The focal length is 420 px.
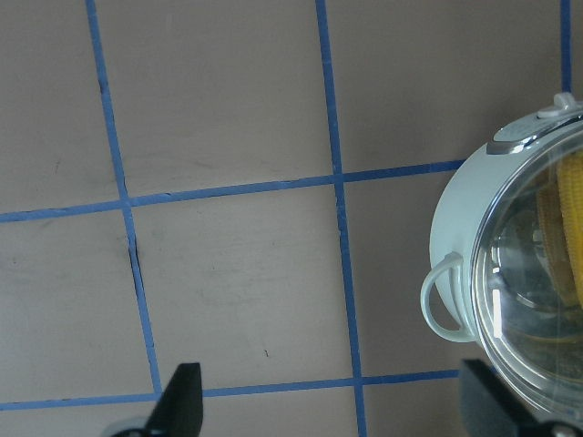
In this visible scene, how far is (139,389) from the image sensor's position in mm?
507

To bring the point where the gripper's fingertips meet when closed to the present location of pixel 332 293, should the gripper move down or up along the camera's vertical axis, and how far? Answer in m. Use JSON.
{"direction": "down", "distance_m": 0.027}

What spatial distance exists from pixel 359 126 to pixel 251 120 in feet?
0.38

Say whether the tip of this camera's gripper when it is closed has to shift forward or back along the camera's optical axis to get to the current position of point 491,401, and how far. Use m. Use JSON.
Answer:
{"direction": "back", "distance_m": 0.040}

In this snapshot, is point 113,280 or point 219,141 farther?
point 113,280

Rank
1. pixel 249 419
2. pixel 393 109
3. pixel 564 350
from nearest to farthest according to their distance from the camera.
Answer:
pixel 564 350
pixel 393 109
pixel 249 419

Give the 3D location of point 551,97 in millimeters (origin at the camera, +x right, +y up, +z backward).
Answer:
(262, 123, -429)

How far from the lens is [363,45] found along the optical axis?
1.416 ft

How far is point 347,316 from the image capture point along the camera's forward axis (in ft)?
1.56

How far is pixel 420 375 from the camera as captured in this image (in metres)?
0.48

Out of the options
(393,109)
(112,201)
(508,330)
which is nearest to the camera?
(508,330)

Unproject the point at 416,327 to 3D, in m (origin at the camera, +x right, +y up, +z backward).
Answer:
(0.136, -0.123, -0.474)

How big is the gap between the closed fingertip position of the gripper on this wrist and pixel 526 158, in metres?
0.25

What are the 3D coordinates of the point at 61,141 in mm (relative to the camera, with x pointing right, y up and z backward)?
(-259, 84, -465)

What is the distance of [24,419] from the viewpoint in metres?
0.52

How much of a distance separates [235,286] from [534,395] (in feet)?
1.00

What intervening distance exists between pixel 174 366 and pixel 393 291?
0.888 ft

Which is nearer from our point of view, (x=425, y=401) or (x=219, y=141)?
(x=219, y=141)

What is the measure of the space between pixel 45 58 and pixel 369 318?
45.5 centimetres

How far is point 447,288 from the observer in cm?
37.1

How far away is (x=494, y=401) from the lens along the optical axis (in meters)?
0.12

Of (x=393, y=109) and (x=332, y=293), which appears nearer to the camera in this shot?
(x=393, y=109)

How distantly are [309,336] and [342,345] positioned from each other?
0.04 m

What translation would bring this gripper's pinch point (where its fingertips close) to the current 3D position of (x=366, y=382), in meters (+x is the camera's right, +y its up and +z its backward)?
(0.071, -0.133, -0.328)

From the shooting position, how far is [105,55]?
1.470 feet

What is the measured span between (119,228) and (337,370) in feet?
0.98

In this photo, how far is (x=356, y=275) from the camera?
1.539 feet
